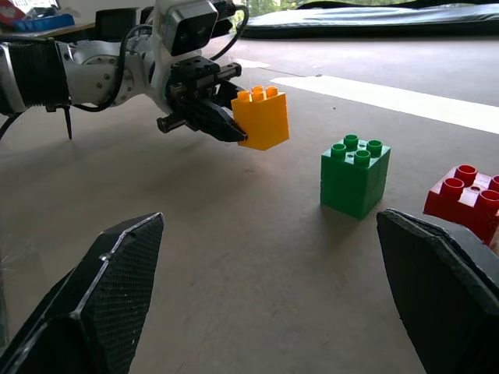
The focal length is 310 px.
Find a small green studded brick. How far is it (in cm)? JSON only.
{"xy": [354, 167], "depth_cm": 18.5}
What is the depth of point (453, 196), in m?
0.156
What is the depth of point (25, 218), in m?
0.245
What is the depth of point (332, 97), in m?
0.365
